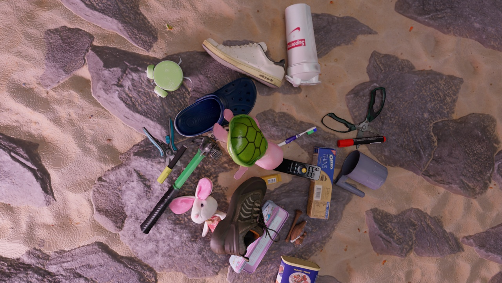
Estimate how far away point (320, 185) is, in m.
1.026
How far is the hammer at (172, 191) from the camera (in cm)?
97.6
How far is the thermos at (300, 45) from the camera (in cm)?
101.8
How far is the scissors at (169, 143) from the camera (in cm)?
99.5
